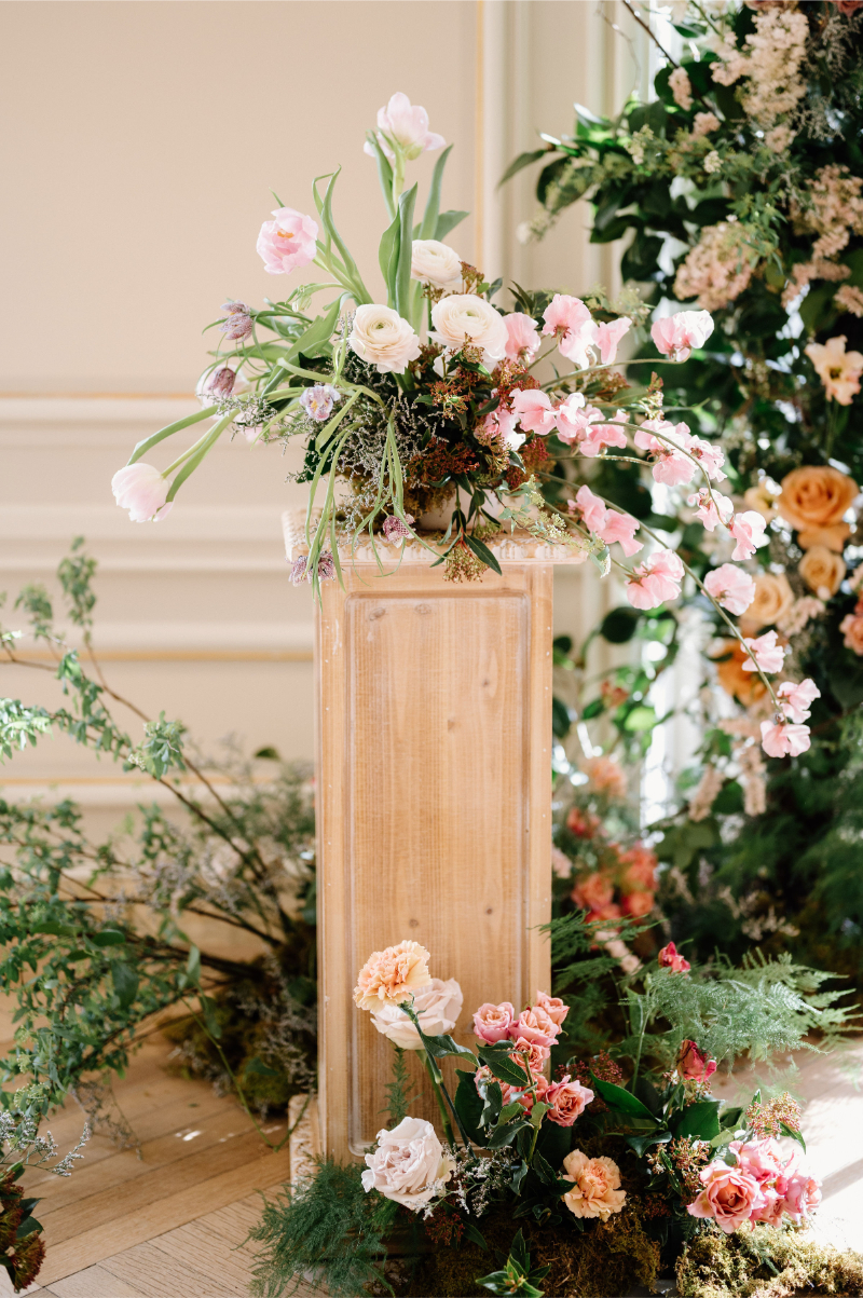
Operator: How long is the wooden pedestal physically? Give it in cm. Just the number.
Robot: 54
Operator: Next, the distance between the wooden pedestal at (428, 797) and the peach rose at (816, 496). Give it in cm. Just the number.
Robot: 61
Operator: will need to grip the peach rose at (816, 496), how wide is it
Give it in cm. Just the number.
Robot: 9
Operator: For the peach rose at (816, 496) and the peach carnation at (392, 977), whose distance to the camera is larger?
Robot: peach rose
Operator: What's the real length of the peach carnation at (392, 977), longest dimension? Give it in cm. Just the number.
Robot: 7
